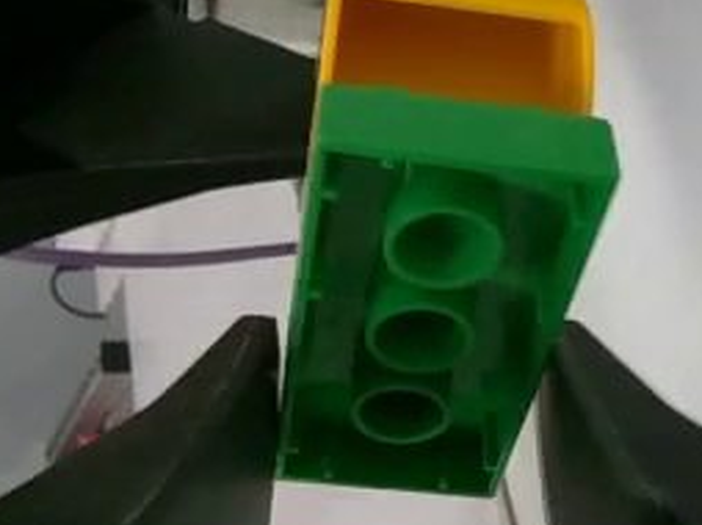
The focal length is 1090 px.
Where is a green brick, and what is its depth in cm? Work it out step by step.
Location: (454, 211)
Edges: (299, 278), (565, 311)
Span in the image = sqrt((565 - 299)**2 + (311 - 278)**2) = 268 px
True span ~ 3.0 cm
Depth = focal length * true span / span in the image = 1090 * 3.0 / 268 = 12.2 cm
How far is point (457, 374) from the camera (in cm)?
13.8
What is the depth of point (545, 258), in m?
0.122
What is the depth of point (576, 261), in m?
0.117
